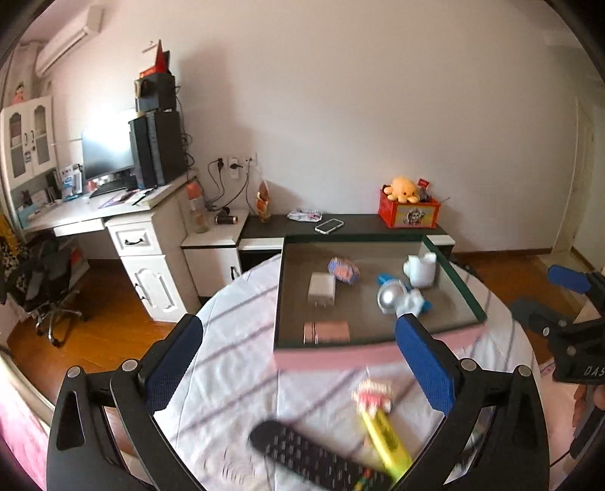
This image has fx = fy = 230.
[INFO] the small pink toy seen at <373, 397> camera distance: 188 mm.
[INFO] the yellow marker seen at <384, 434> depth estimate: 163 mm.
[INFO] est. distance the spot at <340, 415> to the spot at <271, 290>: 225 mm.
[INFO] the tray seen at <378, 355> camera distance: 234 mm.
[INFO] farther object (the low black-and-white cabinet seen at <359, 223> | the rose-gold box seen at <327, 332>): The low black-and-white cabinet.
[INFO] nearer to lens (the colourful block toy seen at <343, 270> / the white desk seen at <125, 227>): The colourful block toy.
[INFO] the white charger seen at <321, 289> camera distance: 339 mm.
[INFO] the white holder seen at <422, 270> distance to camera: 337 mm.
